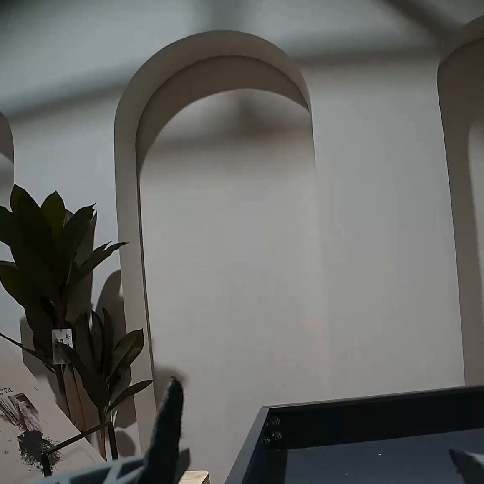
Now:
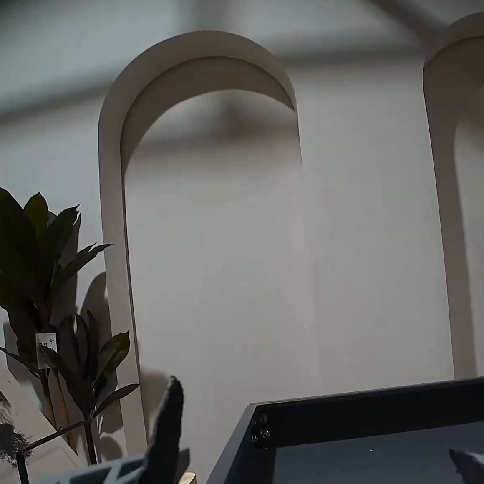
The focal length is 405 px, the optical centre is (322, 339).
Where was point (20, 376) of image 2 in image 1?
[36, 370]
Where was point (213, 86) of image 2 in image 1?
[228, 85]
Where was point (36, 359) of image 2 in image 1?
[52, 354]
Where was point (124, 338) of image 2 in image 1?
[138, 335]
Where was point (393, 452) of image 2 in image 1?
[402, 456]
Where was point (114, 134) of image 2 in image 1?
[129, 133]
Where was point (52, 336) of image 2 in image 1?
[68, 332]
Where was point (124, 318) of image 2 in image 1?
[139, 315]
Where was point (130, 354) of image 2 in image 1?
[144, 351]
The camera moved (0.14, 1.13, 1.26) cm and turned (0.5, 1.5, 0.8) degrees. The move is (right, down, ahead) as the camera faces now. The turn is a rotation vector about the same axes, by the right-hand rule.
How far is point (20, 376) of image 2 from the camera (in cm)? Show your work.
Match in image 1: (36, 370)
Lens distortion: too large to triangulate
Depth by eye ≈ 153.1 cm
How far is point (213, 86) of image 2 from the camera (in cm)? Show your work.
Match in image 1: (228, 85)
Lens distortion: too large to triangulate
Depth by eye ≈ 168.3 cm
